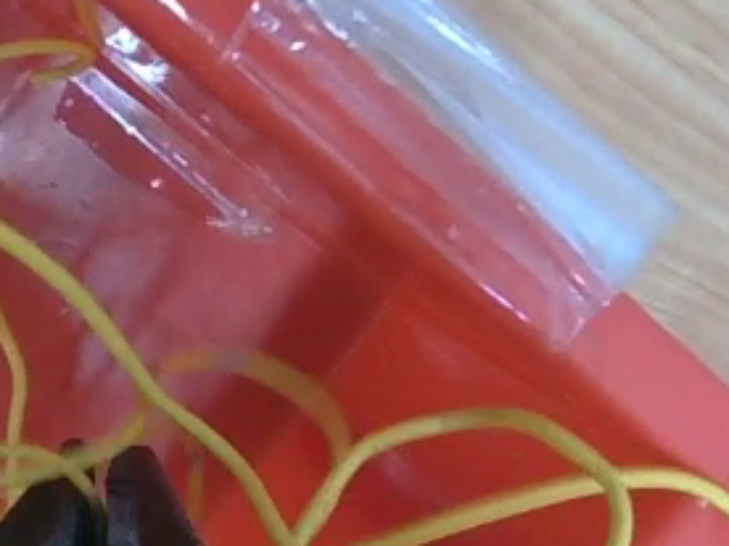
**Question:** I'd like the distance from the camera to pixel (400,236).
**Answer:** ~0.11 m

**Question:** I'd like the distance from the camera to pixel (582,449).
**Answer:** ~0.13 m

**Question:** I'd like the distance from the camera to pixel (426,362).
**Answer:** ~0.16 m

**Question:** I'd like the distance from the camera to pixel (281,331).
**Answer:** ~0.19 m

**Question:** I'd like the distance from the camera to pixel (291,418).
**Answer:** ~0.19 m

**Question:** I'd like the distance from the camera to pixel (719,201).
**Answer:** ~0.22 m

